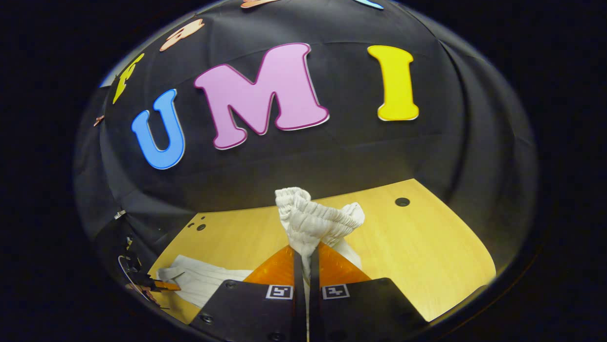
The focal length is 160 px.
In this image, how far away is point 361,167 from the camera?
0.524m

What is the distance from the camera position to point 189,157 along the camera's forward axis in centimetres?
46.7

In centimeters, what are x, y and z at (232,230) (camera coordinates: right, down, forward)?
(-27.8, 26.0, 52.5)

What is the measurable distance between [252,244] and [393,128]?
626 mm

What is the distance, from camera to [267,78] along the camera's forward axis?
0.350 meters

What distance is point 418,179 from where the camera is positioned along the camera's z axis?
563mm

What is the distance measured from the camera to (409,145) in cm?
47.5

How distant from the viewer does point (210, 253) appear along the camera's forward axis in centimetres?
41.2

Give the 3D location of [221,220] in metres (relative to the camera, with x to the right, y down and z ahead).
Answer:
(-0.375, 0.252, 0.614)

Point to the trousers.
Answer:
(198,277)

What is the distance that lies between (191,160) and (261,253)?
44.1 cm

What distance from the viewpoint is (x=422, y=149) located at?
1.579 ft

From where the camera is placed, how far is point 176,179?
51.5cm

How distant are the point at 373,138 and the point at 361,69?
25.2 cm

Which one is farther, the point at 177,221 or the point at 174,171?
the point at 177,221

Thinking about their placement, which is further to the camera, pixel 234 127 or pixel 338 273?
pixel 234 127

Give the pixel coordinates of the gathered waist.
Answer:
(313, 220)

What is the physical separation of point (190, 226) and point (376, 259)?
81.9cm

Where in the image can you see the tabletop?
[428,250]

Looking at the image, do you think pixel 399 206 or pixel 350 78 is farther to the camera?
pixel 399 206
